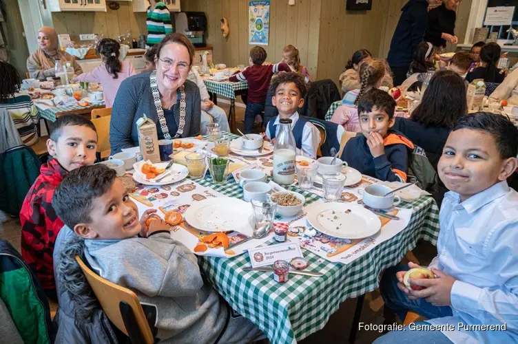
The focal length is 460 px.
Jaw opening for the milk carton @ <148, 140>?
It measures about 0.08 meters.
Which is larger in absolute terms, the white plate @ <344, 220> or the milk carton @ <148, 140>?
That would be the white plate.
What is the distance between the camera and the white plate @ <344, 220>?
Roughly 1.48 meters.
